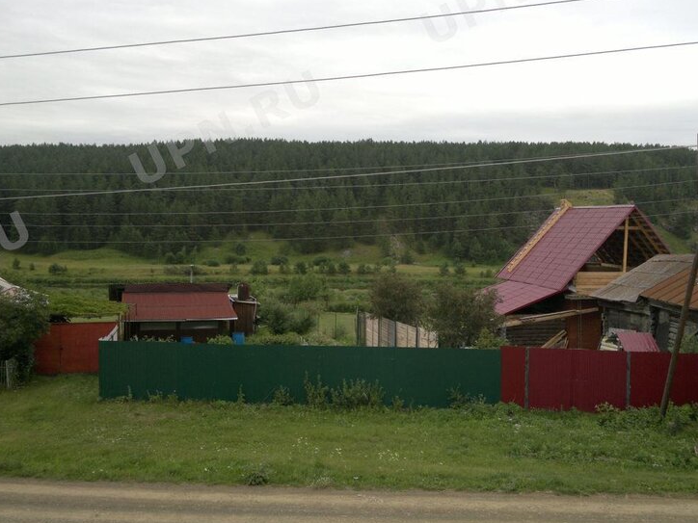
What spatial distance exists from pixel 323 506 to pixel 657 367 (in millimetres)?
10382

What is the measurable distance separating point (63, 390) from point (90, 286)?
40629mm

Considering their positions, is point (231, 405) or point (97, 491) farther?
point (231, 405)

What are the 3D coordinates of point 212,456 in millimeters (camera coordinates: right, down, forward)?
(-2692, 3853, 13662)

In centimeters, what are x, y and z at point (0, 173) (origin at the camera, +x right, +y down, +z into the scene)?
(-3667, -919, 7489)

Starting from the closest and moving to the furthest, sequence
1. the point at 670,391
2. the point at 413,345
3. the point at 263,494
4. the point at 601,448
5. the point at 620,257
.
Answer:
the point at 263,494
the point at 601,448
the point at 670,391
the point at 413,345
the point at 620,257

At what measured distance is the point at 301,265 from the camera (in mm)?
72246

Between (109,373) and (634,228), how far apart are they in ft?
80.9

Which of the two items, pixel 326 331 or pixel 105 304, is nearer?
pixel 105 304

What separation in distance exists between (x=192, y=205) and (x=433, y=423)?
61316mm

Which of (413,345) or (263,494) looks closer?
(263,494)

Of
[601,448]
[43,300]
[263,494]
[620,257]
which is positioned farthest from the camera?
[620,257]

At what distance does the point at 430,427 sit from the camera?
16.1 meters

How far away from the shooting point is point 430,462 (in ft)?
43.4

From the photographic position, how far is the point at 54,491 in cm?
1209

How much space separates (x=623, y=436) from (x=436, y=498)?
572 cm

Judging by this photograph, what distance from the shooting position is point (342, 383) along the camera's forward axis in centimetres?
1825

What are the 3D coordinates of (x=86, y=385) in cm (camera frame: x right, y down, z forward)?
(-789, 375, 2103)

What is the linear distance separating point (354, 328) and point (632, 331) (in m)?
18.8

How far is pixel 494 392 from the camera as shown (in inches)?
702

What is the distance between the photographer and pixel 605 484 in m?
11.8

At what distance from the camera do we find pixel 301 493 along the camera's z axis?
11785 millimetres

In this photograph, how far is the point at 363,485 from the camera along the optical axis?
12038 millimetres
